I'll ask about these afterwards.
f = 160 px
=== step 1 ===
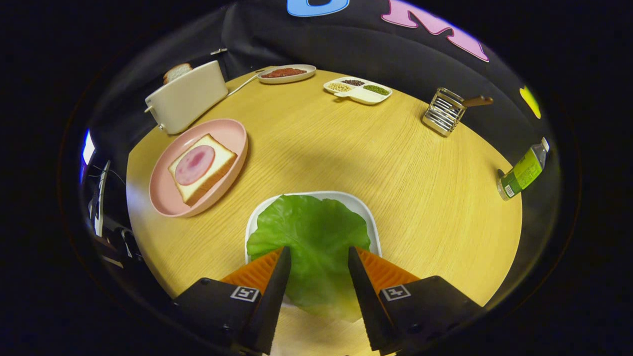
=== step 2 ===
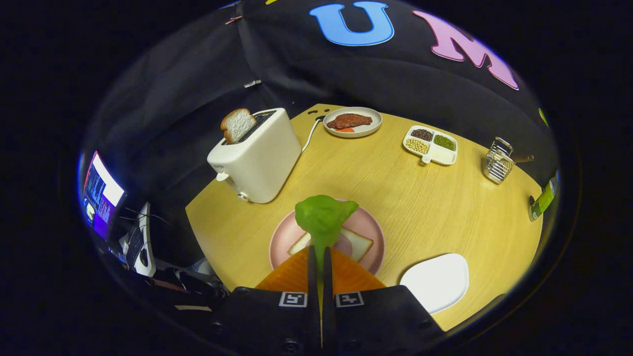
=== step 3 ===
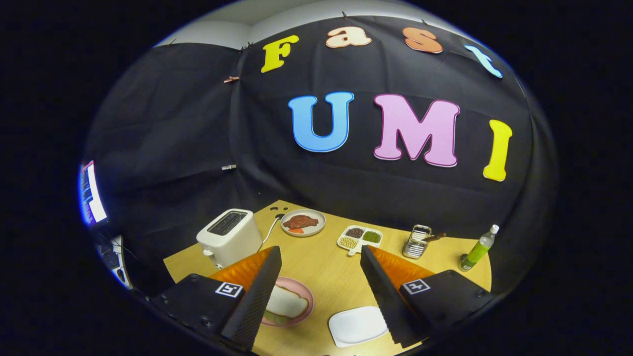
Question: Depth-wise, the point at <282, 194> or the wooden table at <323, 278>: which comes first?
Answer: The wooden table at <323, 278>

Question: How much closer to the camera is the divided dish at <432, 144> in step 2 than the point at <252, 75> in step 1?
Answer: 16.7 centimetres

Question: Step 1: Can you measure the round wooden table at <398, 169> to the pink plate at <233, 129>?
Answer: Approx. 28.4 centimetres

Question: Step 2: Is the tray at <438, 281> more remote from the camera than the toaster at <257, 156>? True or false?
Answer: False

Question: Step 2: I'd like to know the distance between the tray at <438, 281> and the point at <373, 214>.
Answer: Approx. 20.5 centimetres

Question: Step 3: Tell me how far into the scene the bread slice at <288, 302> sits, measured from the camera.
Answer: Approx. 28.7 centimetres

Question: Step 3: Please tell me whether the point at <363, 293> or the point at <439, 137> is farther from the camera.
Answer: The point at <439, 137>

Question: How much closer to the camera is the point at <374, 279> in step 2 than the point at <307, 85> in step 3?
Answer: 58.5 centimetres

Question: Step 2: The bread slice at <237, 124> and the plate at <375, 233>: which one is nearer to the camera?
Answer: The plate

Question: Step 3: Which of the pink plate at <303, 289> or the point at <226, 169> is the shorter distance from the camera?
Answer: The pink plate at <303, 289>

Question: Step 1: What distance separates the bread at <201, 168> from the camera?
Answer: Approx. 19.7 centimetres

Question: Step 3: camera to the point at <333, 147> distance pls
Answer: Approx. 71.5 centimetres

